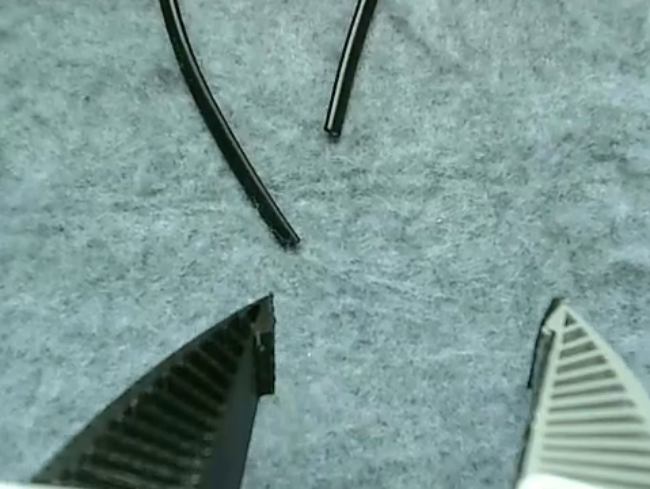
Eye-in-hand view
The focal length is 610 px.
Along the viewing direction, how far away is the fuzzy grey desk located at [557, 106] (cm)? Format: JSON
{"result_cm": 16.3}
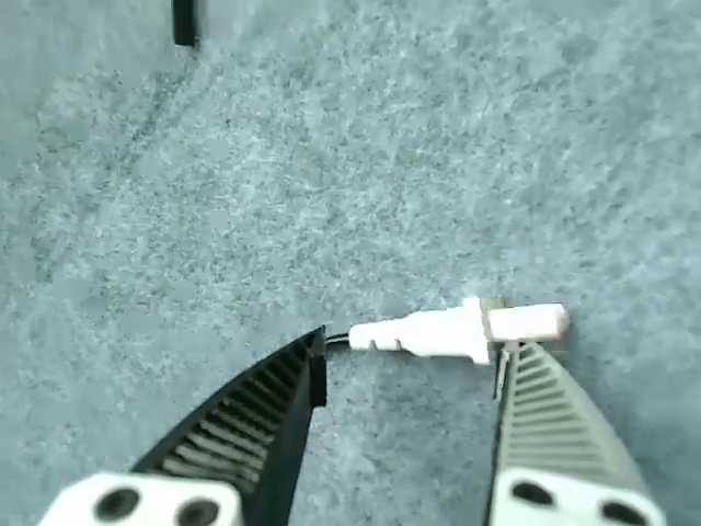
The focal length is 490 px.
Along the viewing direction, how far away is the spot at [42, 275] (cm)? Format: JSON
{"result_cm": 13.6}
